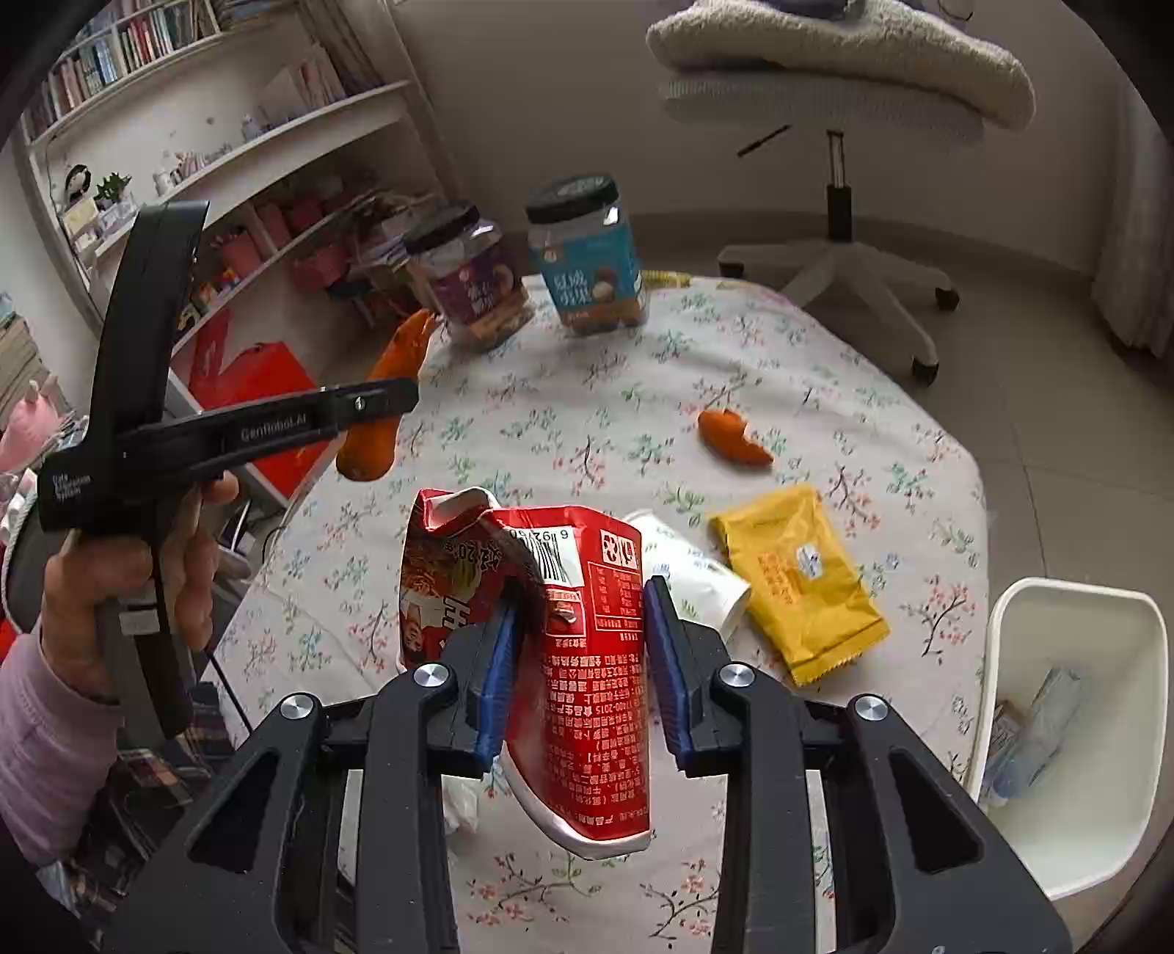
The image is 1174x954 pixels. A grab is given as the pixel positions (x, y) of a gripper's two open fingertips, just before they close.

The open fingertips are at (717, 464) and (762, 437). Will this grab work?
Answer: Yes

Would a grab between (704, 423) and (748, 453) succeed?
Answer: No

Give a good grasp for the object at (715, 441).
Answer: [[711, 456], [750, 428]]

